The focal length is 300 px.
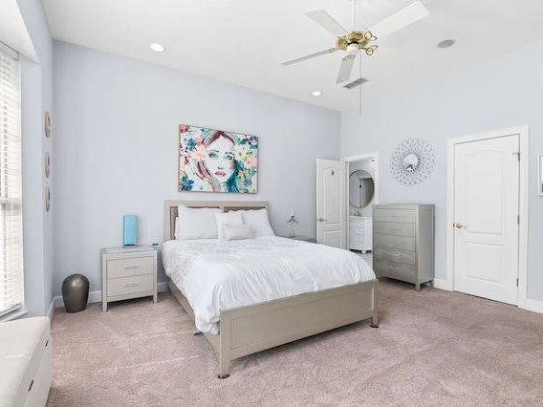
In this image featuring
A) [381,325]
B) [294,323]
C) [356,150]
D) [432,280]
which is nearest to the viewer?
[294,323]

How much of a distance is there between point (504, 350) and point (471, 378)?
0.64 meters

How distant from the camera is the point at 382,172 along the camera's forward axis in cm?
487

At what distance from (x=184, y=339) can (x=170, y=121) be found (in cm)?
272

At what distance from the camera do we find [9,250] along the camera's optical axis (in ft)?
7.68

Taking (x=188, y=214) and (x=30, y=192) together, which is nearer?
(x=30, y=192)

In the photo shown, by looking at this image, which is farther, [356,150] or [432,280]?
[356,150]

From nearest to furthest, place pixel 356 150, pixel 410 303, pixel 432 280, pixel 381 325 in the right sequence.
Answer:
pixel 381 325 < pixel 410 303 < pixel 432 280 < pixel 356 150

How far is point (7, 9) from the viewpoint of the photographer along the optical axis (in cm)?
190

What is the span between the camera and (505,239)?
3.45 m

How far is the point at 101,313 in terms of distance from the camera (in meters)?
3.16

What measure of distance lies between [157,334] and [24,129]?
2.04 m

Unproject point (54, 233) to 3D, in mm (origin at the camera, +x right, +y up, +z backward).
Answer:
(-2385, -333, -3335)

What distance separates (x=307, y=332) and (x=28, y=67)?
3.16 m

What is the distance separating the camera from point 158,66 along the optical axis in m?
3.89

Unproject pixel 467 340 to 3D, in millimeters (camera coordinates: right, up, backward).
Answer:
(1681, -1174, -2505)

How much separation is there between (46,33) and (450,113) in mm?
4720

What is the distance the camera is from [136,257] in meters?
3.34

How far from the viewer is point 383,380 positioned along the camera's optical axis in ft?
6.35

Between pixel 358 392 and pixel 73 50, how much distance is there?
433 cm

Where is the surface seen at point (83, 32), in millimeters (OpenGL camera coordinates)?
(-1964, 1796, -3160)

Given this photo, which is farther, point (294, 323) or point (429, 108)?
point (429, 108)

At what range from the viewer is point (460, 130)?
12.7ft
